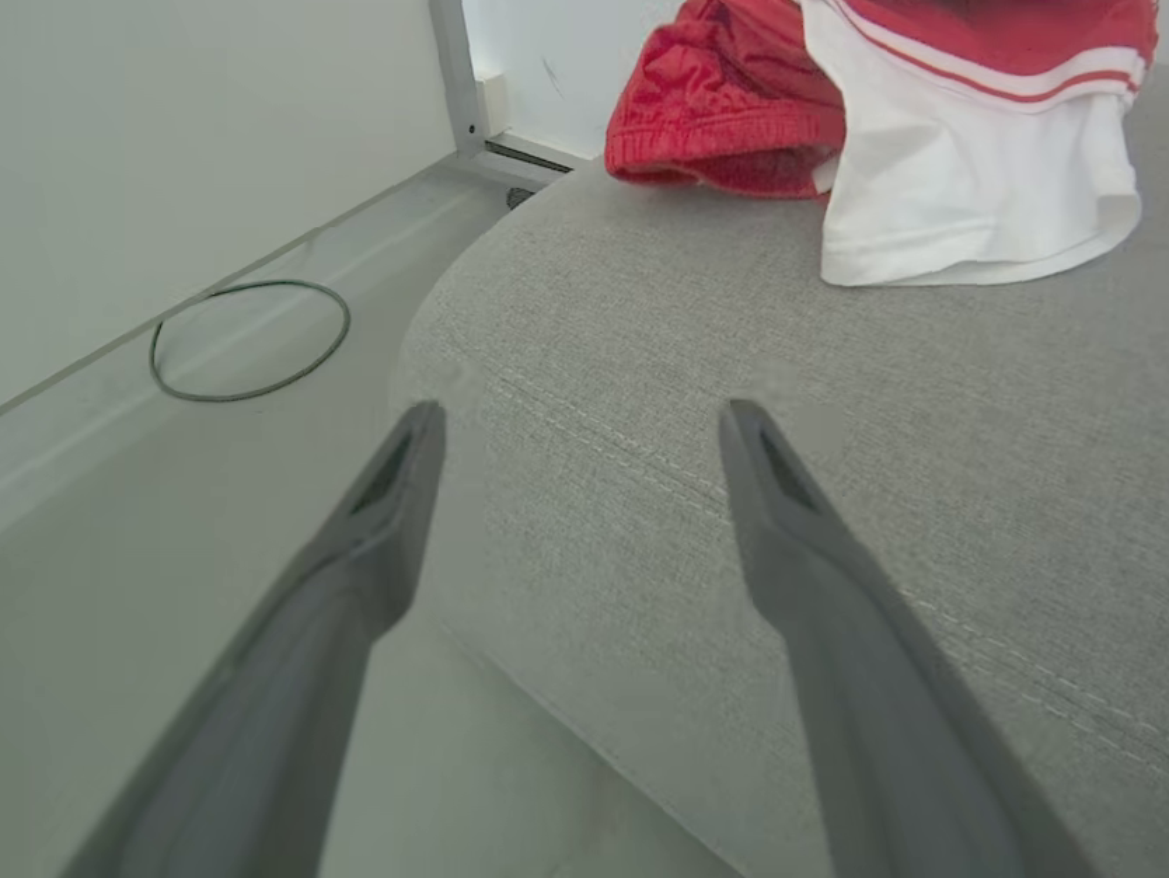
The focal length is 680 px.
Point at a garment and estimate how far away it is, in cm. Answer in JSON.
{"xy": [913, 48], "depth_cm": 28.2}
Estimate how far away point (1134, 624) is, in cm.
18.4
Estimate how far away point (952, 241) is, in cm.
25.3
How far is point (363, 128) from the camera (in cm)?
84.3
